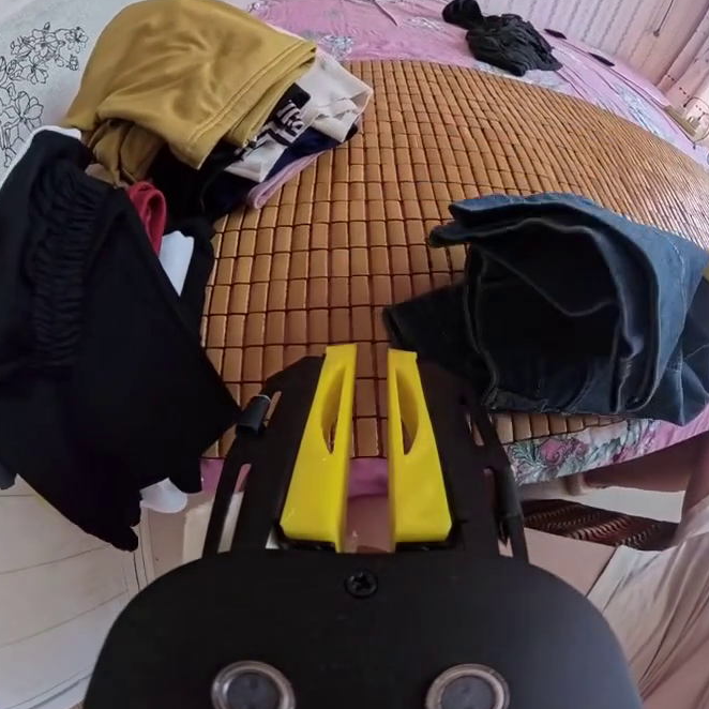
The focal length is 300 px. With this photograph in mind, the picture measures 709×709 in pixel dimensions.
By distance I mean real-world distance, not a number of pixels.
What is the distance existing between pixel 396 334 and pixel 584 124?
0.795m

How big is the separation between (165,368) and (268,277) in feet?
0.585

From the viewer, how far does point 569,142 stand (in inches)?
18.01

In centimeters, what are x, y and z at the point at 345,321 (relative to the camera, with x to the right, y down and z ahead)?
(-1.1, -3.7, 34.4)

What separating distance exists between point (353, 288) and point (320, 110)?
0.818 feet

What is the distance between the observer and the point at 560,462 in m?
0.307

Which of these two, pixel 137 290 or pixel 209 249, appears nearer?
pixel 137 290

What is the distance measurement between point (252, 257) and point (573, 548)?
550mm

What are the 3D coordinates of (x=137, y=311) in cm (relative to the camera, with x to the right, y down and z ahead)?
(-18.5, -3.5, 21.8)

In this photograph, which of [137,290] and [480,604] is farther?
[137,290]

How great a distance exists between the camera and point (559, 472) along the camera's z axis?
31.6cm

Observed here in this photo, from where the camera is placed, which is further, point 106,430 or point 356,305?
point 356,305

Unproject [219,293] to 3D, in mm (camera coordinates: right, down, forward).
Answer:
(-173, -76, 359)

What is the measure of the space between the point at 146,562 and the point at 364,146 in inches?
51.74

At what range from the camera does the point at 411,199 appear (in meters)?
0.393

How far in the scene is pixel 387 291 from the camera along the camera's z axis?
1.158 feet

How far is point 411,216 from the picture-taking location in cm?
38.2

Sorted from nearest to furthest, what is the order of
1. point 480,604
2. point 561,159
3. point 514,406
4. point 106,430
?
point 480,604
point 106,430
point 514,406
point 561,159

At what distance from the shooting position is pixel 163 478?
248 mm

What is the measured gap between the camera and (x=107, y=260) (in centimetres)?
19.3

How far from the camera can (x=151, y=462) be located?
9.37 inches

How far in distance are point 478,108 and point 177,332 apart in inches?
27.00

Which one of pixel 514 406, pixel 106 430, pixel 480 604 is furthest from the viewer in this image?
pixel 514 406
